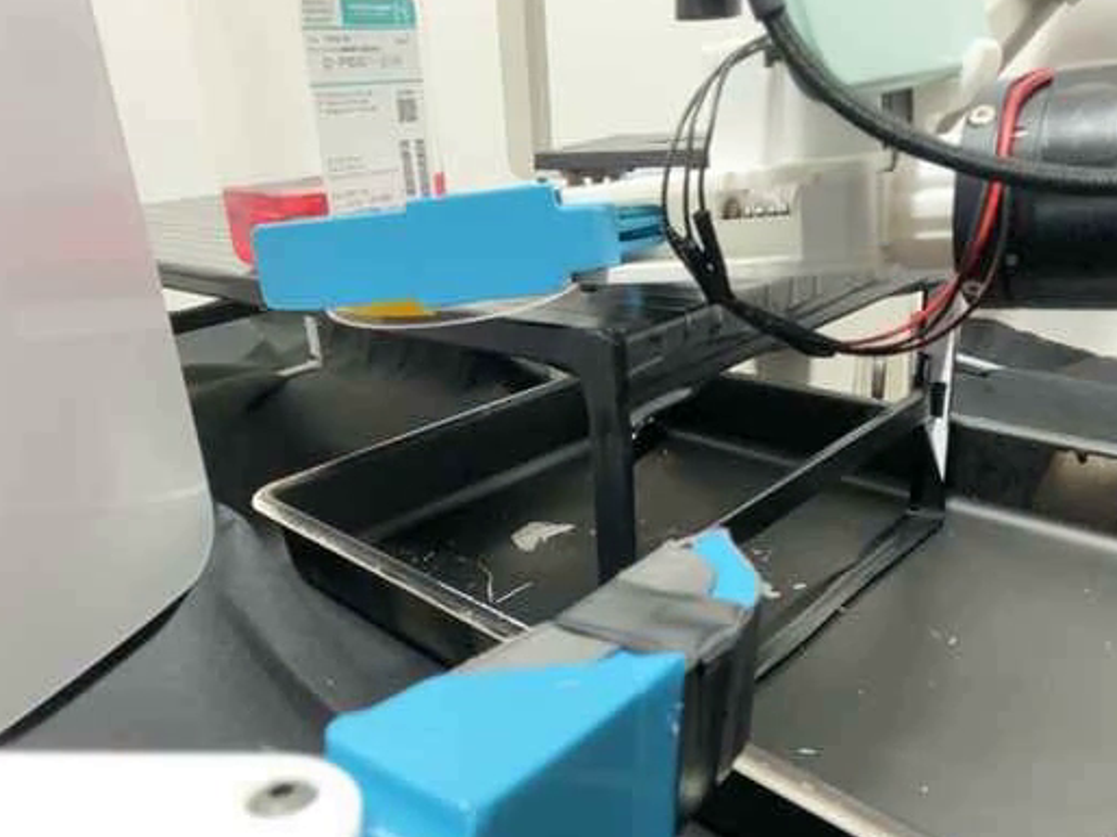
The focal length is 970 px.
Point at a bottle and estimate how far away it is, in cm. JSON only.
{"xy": [307, 16], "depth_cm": 35.2}
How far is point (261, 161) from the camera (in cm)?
37.9
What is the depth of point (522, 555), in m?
0.481
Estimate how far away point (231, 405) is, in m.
0.712
